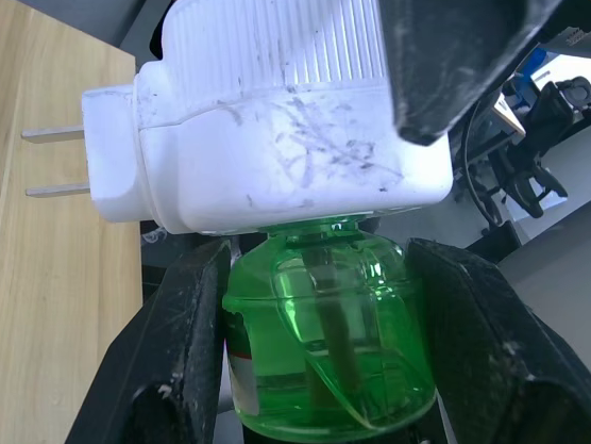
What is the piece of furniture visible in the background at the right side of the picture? It is a dark office chair.
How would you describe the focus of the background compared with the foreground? Slightly softer than the foreground.
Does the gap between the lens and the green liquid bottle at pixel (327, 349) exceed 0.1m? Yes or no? No.
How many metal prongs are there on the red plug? The plug is white rather than red, and two metal prongs are visible on it.
